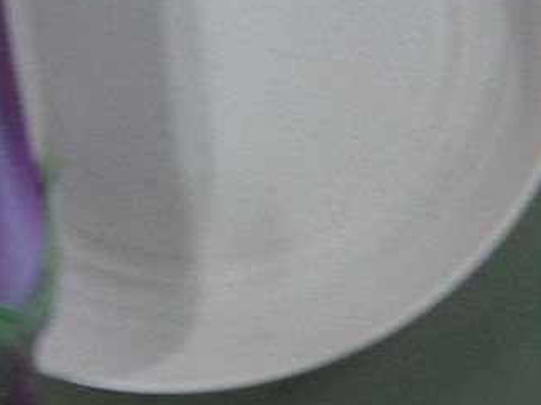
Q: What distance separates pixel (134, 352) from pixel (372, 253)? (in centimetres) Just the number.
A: 7.6
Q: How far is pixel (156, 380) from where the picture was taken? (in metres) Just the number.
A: 0.216
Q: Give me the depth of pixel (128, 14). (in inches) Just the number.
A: 10.0
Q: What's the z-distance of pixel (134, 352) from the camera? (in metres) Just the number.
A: 0.223
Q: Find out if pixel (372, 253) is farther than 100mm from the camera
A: yes
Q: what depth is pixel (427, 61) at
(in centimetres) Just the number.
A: 24.9
